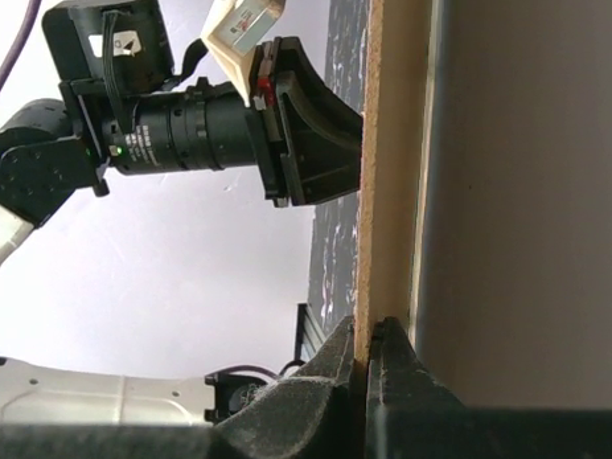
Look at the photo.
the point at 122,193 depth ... 83.4 cm
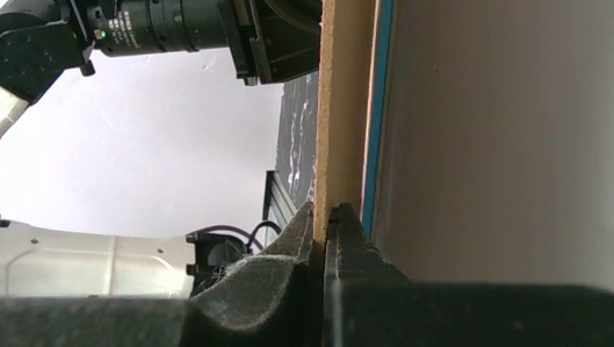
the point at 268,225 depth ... 87.7 cm
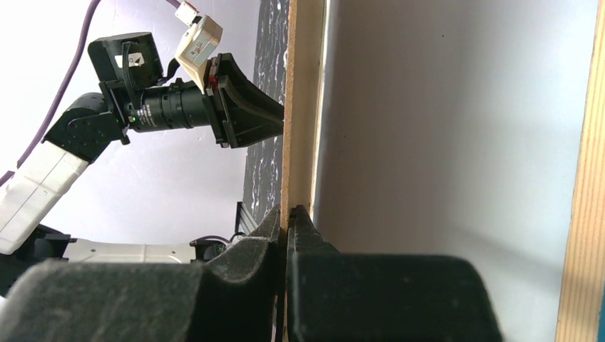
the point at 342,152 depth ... 36.1 cm
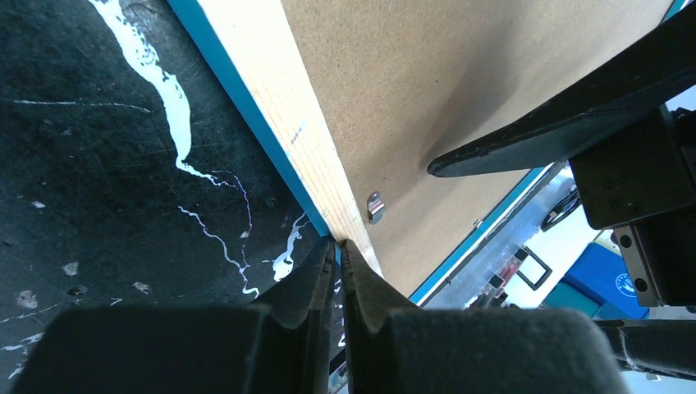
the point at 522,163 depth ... 16.9 cm
